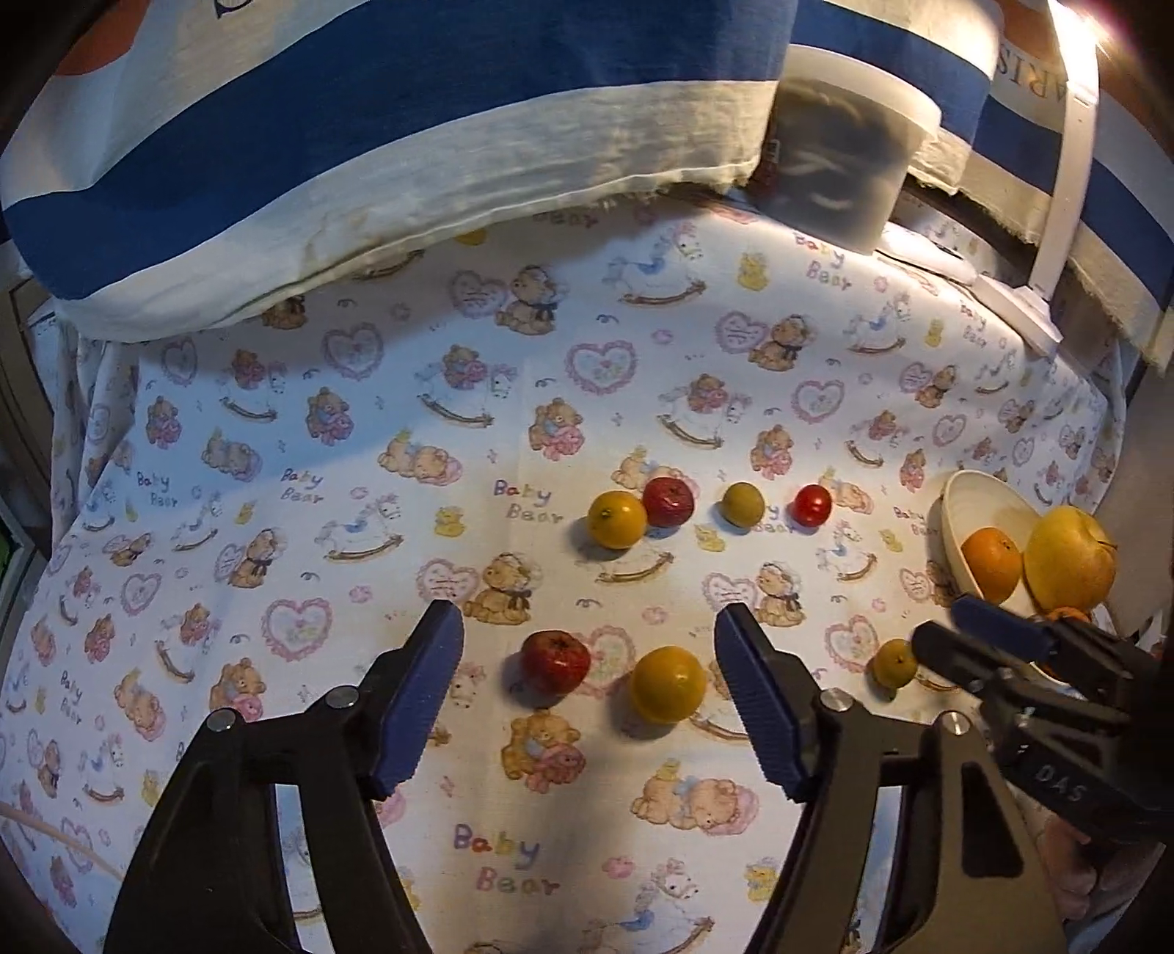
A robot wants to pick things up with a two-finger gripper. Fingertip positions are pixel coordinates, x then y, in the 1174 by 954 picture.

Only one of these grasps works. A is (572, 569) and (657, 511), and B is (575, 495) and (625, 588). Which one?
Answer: B

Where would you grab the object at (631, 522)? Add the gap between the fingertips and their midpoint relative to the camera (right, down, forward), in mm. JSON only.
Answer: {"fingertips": [[547, 503], [683, 565]], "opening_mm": 74, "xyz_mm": [14, 21, 214]}

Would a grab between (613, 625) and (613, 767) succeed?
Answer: No

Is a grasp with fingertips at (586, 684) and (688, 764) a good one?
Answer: No

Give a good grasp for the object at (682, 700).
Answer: [[612, 656], [712, 731]]

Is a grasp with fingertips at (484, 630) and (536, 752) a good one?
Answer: No

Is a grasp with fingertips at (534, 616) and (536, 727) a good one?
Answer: Yes

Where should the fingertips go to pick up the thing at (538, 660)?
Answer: [[553, 721], [555, 620]]

